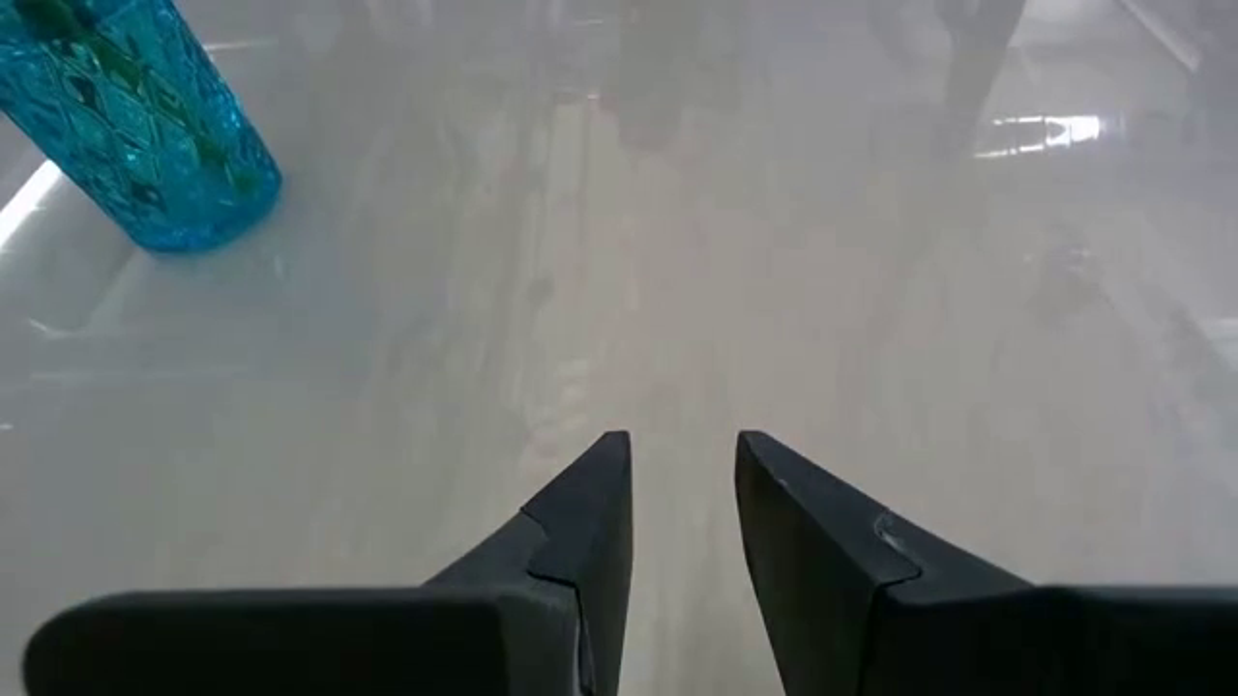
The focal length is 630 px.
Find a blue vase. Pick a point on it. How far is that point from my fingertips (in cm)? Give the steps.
Where the fingertips would meet: pixel (683, 463), depth ~ 11.0 cm
Blue vase: pixel (118, 97), depth ~ 20.2 cm
Ahead = object depth - fingertip depth = 20.2 - 11.0 = 9.2 cm
Right of the fingertips ~ -17.5 cm
Down from the fingertips ~ -10.3 cm
Distance = sqrt(ahead**2 + right**2 + down**2) = sqrt(9.2**2 + (-17.5)**2 + (-10.3)**2) = 22.3 cm
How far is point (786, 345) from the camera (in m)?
0.198
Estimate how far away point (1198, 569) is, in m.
0.152
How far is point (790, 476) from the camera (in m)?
0.086
